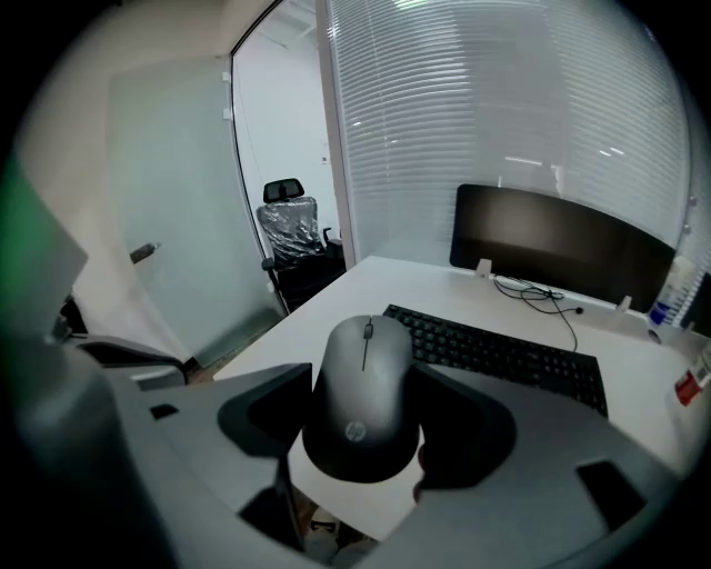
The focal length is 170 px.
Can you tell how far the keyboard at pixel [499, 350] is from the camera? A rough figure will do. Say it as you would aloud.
Two hundred fifteen millimetres.
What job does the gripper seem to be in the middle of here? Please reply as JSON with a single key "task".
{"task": "picking up or moving a computer mouse at a desk"}
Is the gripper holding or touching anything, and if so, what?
It is holding a dark grey HP computer mouse between its jaws.
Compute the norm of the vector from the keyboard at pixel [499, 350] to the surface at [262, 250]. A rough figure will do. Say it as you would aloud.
One thousand four hundred eighty-seven millimetres.
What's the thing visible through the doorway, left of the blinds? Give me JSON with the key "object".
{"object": "office chair"}
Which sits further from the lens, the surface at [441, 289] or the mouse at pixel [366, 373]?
The surface at [441, 289].
